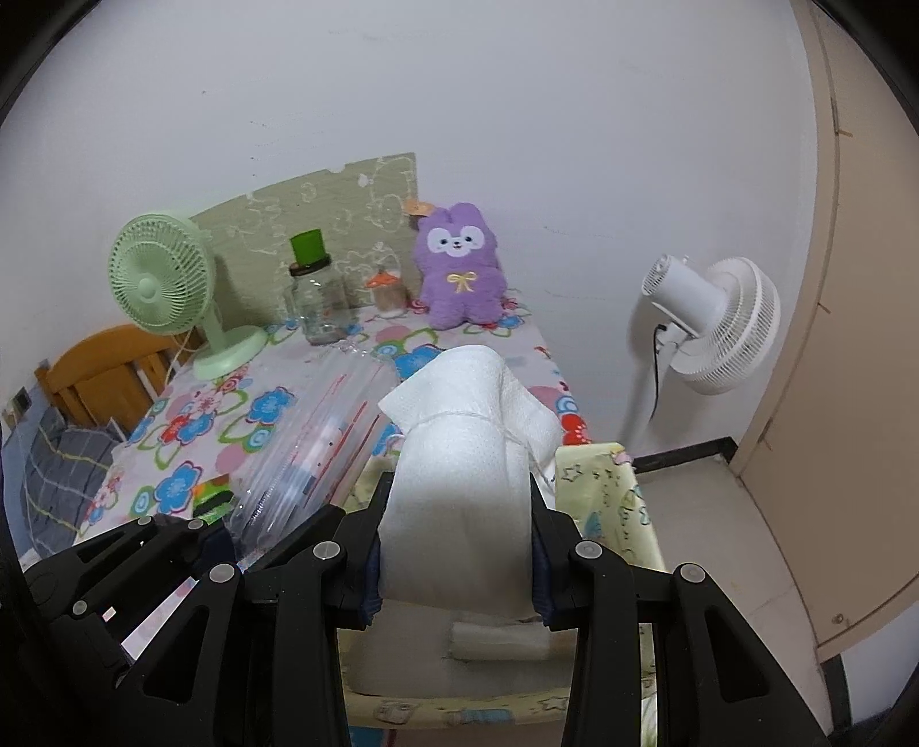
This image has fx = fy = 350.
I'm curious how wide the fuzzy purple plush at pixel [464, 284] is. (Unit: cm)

12.3 cm

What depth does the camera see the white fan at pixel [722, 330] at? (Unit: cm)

48.7 cm

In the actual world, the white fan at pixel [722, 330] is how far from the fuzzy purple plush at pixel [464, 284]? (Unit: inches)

18.2 in

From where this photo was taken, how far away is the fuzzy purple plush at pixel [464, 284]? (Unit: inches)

20.6 in

